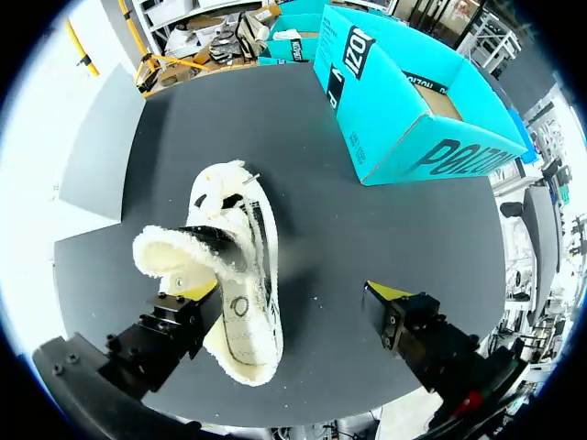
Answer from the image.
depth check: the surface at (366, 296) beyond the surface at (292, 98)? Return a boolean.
false
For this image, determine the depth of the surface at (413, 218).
10.0 in
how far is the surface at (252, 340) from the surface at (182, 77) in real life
80.1 in
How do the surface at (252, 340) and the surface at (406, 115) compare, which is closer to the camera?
the surface at (406, 115)
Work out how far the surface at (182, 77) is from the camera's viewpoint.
47.2 in
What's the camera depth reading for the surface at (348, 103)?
8.8 in
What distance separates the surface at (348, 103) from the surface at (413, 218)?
7.6 in
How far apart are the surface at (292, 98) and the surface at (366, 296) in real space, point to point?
12.6 in
